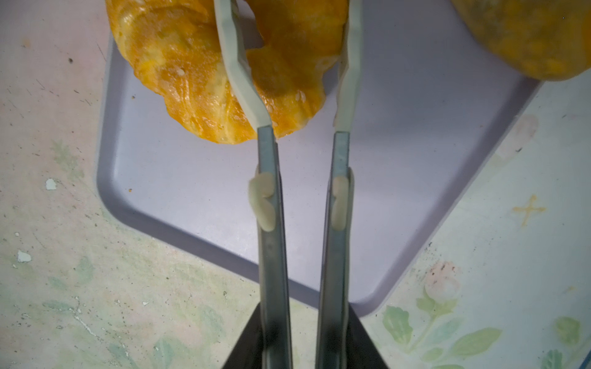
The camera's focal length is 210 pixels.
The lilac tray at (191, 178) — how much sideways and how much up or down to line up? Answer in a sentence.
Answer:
In the plane perpendicular to the gripper's axis, the tool must move to align with the lilac tray at (191, 178) by 90 mm to the left and 18 mm up.
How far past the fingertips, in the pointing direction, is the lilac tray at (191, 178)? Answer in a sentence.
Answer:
The remaining forward travel before the fingers are even with the lilac tray at (191, 178) is 103 mm.
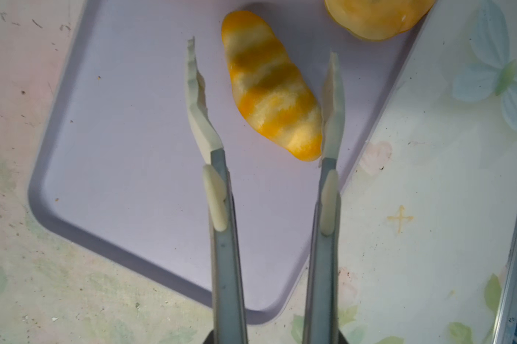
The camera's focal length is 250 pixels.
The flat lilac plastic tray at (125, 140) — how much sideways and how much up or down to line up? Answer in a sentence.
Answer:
In the plane perpendicular to the gripper's axis, the tool must move to align with the flat lilac plastic tray by 136 mm to the left and 28 mm up.
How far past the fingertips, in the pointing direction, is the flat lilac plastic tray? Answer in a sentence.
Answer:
The remaining forward travel before the fingers are even with the flat lilac plastic tray is 175 mm.
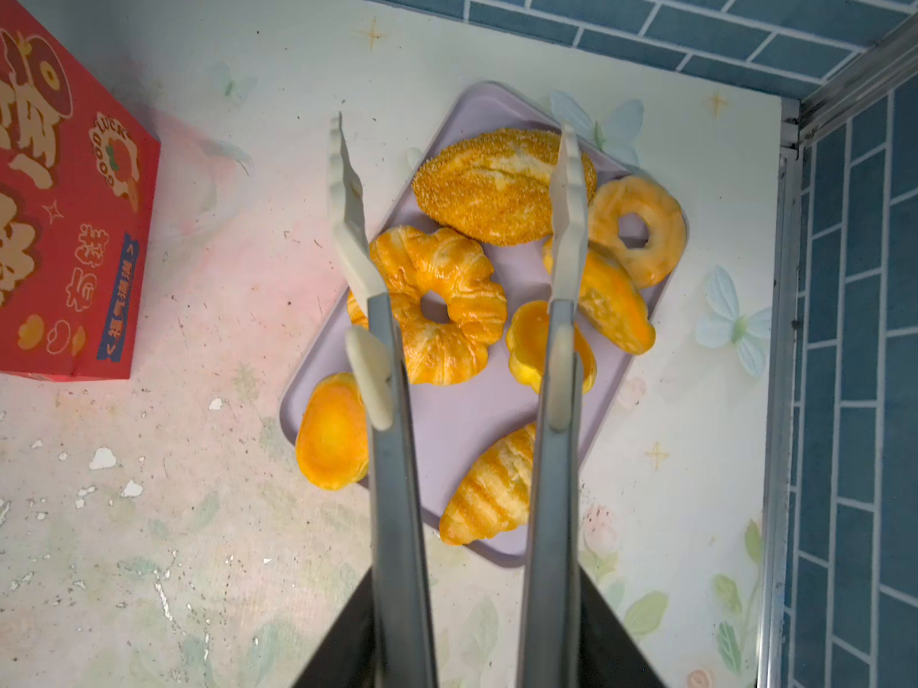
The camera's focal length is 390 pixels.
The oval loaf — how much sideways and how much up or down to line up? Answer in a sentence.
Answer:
In the plane perpendicular to the gripper's axis, the tool must move to align with the oval loaf by 30 mm to the right and 64 mm up.
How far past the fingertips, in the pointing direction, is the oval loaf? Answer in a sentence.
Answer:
The remaining forward travel before the fingers are even with the oval loaf is 294 mm.
